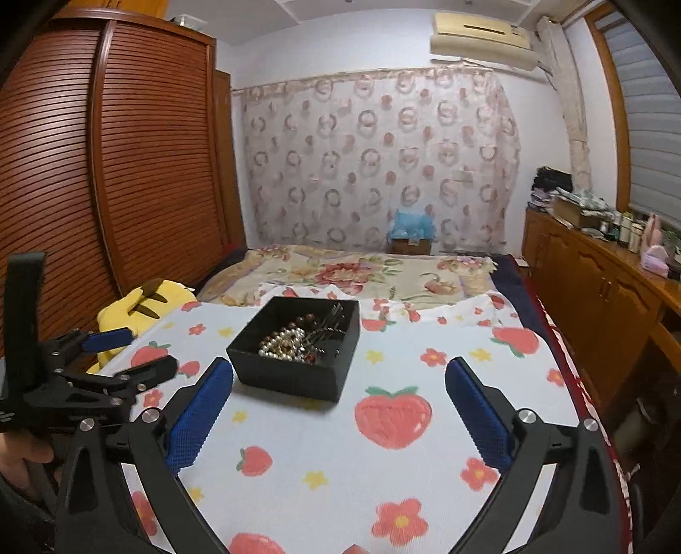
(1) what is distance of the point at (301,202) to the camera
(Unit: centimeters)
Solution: 217.4 cm or so.
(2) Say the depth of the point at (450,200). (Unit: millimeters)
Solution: About 1870 mm from the camera.
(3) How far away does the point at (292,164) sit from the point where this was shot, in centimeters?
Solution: Estimated at 203.6 cm.
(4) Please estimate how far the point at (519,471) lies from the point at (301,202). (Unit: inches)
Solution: That's roughly 90.6 in.
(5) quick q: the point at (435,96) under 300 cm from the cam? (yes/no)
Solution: Yes.
